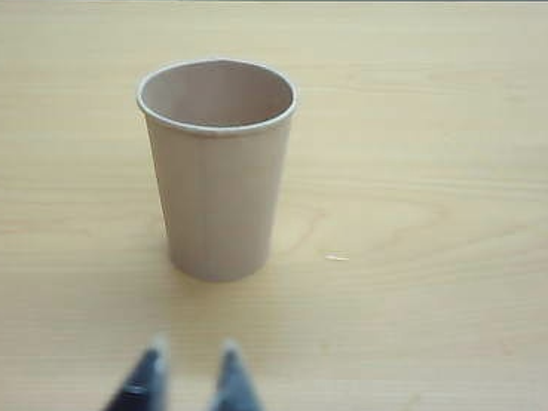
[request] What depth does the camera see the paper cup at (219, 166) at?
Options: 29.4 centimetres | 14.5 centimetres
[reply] 29.4 centimetres
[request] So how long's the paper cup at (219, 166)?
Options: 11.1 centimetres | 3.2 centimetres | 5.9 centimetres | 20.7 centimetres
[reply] 11.1 centimetres
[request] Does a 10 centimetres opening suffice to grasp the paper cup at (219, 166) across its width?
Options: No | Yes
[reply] Yes
